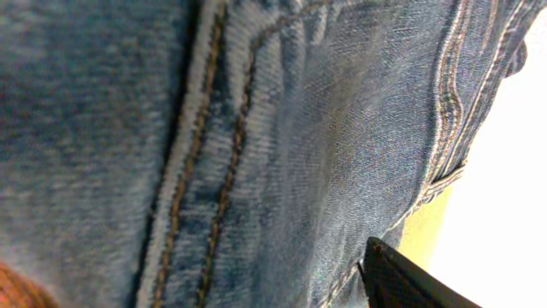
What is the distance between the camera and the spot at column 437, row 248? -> 58.4 centimetres
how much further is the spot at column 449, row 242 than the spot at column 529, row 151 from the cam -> 13.4 centimetres
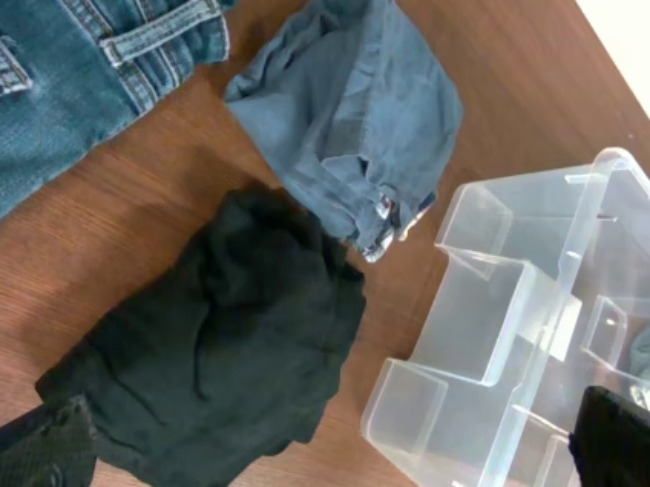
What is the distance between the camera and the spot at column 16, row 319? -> 26.3 centimetres
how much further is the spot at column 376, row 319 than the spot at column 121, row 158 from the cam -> 11.5 centimetres
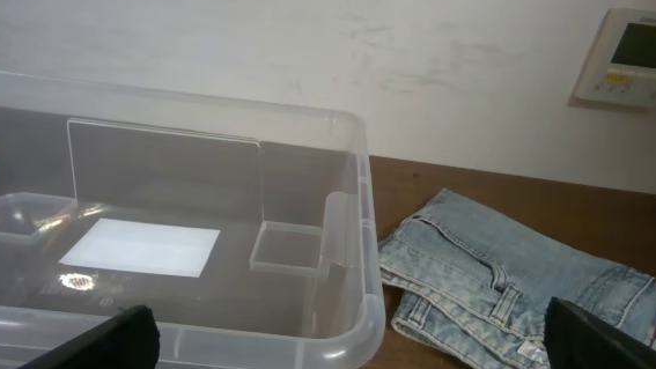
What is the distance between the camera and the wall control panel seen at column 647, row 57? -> 53.5 centimetres
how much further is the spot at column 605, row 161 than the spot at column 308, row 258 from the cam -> 23.7 centimetres
